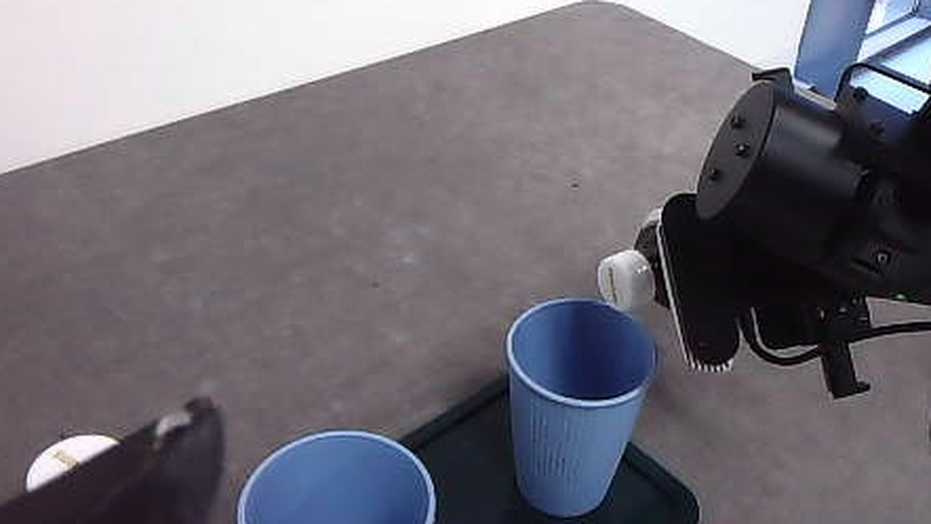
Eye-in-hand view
To be level with the white cap @ <628, 285>, the gripper must still advance 38 centimetres.
